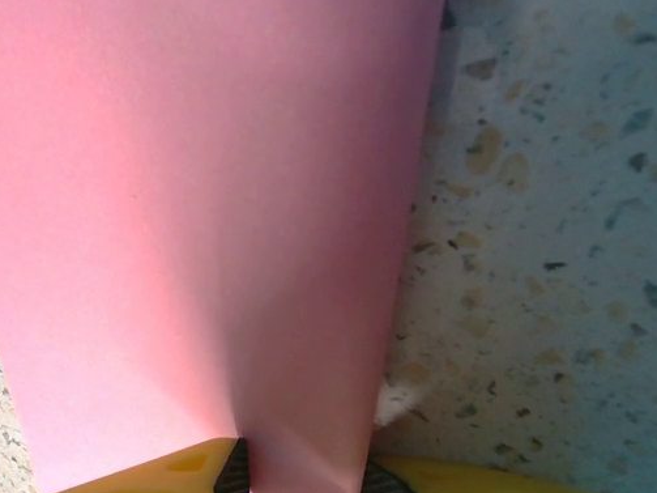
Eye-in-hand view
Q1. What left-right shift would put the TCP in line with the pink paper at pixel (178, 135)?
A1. 1.9 cm left

